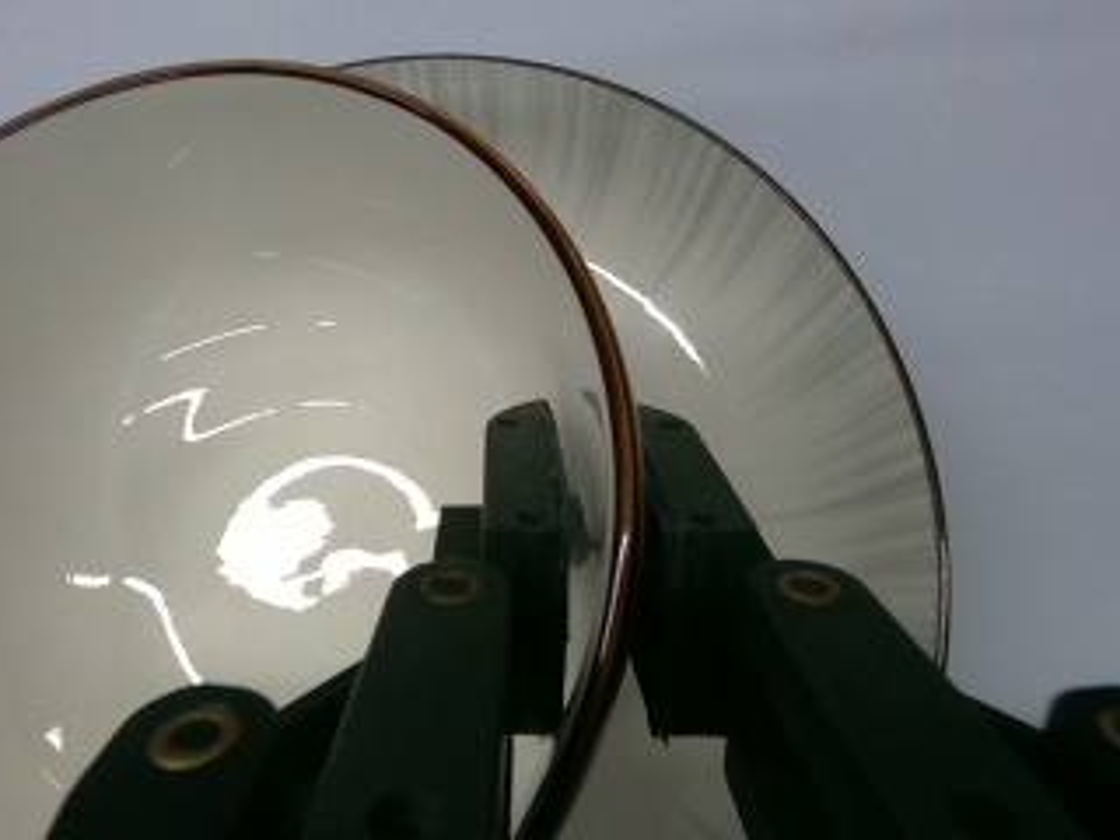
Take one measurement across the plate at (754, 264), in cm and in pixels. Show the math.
Physical span ≈ 11.3 cm
Edge pixels: (508, 60), (947, 564)
Span in the image = sqrt((947 - 508)^2 + (564 - 60)^2) = 668 px
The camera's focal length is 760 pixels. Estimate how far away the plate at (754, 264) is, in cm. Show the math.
Distance = focal length * physical span / span in the image = 760 * 11.3 / 668 = 12.9 cm
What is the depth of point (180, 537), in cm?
12.2
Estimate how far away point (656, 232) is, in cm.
13.8
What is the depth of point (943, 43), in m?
0.158
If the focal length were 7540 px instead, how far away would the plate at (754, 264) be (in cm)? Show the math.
Distance = focal length * physical span / span in the image = 7540 * 11.3 / 668 = 127.5 cm
